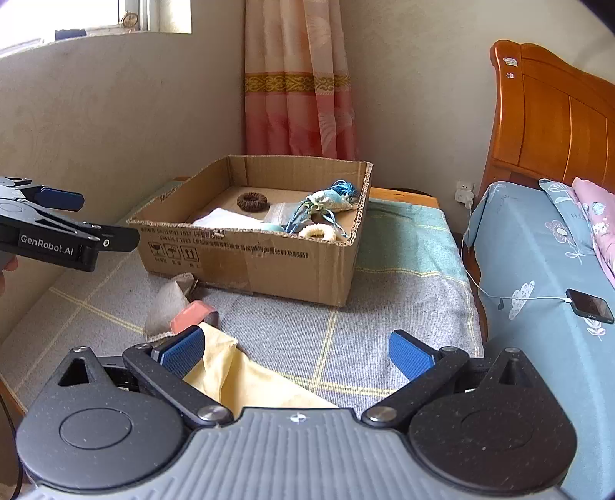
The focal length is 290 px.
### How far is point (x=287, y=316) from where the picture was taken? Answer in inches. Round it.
about 11 in

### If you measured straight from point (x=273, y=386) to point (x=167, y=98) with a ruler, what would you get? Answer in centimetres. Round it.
about 60 cm

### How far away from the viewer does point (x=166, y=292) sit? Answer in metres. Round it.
about 0.27 m

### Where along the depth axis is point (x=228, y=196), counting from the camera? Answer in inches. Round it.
about 18 in

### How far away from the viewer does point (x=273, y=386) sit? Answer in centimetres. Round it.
about 21 cm

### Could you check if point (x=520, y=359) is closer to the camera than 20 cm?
yes

